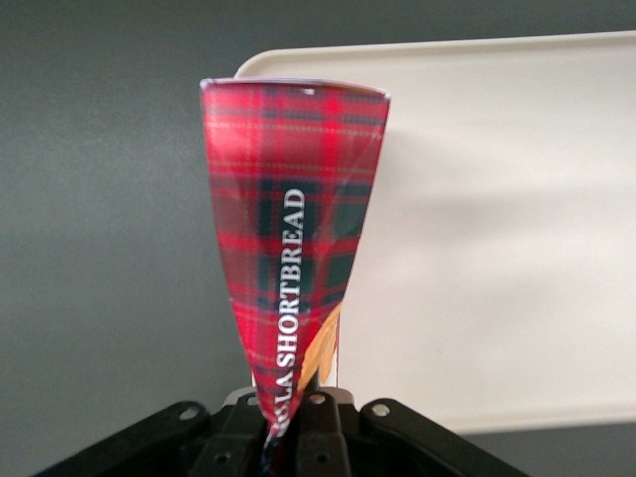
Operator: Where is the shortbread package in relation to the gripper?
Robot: Between the gripper's jaws
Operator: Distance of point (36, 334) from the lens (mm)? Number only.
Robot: 270
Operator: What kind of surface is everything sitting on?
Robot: A plain dark grey surface
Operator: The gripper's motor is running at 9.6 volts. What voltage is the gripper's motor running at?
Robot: The gripper's motor is running at 9.6 volts.
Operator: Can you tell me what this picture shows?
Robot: A black gripper holds a red tartan shortbread package in front of an empty off-white tray on a dark grey surface.
